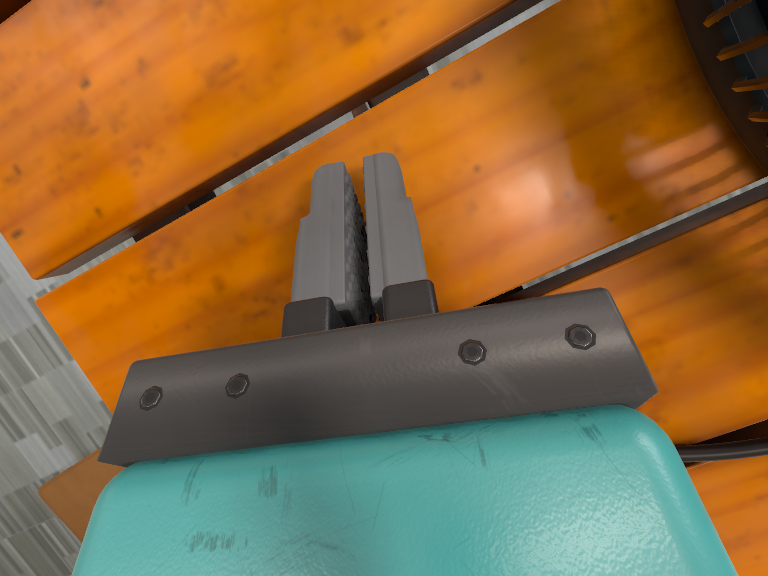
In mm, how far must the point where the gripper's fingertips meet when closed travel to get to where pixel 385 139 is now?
32

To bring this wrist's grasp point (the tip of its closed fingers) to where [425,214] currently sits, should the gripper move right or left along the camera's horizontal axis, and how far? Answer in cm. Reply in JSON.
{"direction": "right", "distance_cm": 2.2}

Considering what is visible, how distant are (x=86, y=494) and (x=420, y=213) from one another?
4.839ft

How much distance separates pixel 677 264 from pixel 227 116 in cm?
18.6

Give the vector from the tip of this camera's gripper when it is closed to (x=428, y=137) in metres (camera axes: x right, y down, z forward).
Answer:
(0.023, -0.028, 0.013)

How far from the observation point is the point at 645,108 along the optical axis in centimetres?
13.3

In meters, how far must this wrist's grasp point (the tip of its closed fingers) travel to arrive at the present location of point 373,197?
0.028

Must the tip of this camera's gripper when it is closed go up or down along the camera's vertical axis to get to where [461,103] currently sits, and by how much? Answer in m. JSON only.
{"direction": "up", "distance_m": 0.039}

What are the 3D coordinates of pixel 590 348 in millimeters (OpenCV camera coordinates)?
(33, 10, 60)

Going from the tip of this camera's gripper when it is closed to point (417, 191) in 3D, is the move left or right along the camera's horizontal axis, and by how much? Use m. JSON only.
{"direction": "right", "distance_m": 0.019}

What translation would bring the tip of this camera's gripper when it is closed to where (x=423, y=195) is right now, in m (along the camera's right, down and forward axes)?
(0.021, -0.007, 0.018)

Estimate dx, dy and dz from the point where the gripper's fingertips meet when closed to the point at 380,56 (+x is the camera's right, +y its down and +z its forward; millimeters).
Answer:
(5, -56, 8)

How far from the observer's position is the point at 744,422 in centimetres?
15.6

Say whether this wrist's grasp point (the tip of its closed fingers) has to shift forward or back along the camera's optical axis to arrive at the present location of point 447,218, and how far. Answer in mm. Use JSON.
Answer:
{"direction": "forward", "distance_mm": 19}

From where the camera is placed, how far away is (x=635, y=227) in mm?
142

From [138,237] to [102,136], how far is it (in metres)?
0.047

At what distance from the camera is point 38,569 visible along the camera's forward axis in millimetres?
1202

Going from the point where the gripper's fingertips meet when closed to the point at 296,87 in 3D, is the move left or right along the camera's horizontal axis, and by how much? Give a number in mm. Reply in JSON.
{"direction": "left", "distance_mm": 28}

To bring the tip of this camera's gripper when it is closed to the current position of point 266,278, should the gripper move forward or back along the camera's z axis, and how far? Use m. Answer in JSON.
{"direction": "forward", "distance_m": 0.031}

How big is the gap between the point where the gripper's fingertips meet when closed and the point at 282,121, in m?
0.052
